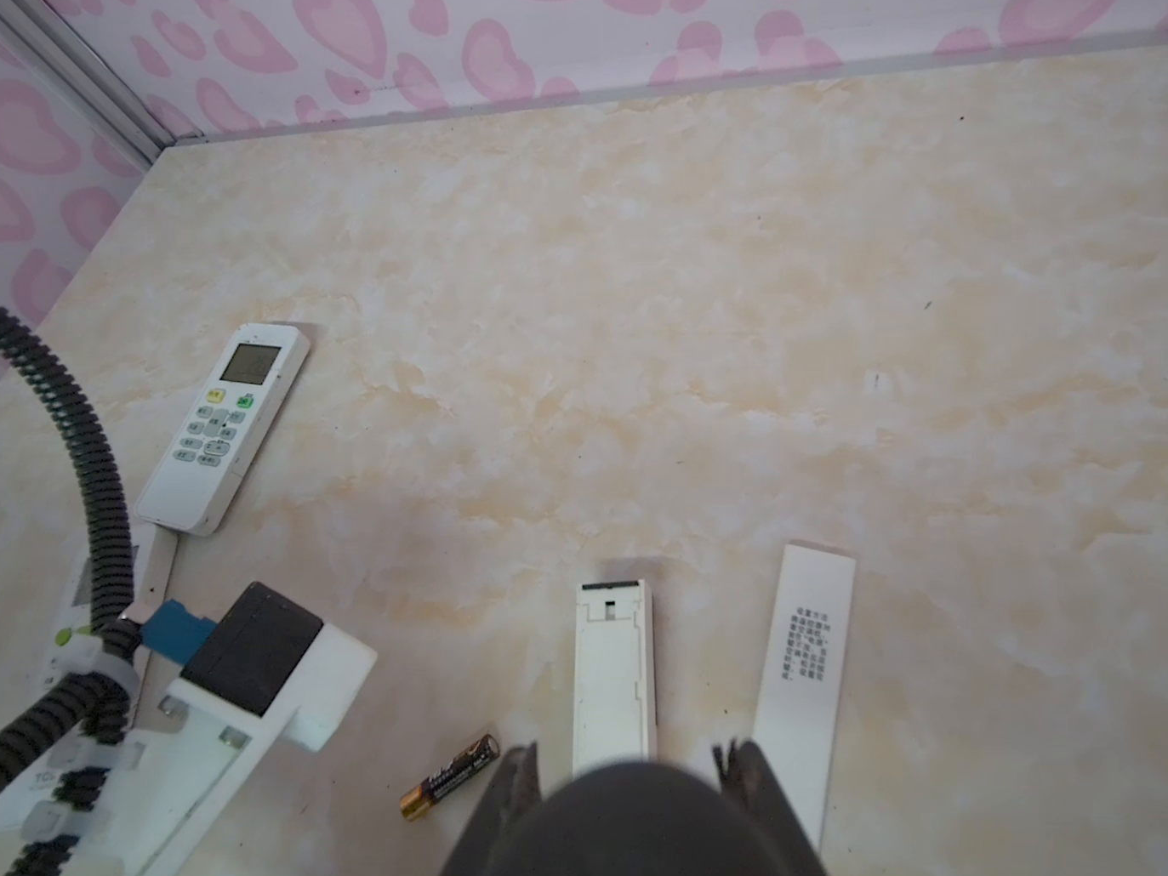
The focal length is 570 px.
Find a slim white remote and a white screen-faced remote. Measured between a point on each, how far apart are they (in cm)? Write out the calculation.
Slim white remote: at (797, 705), depth ≈ 21.9 cm
White screen-faced remote: at (202, 468), depth ≈ 33.3 cm
Difference in the image plane ≈ 32.3 cm
Depth difference = 33.3 - 21.9 = 11.4 cm
Total distance = √(difference in the image plane² + depth difference²) = √(32.3² + 11.4²) = 34.3 cm
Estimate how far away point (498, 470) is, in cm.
30.2
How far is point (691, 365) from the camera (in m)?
0.301
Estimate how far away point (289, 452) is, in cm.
34.4
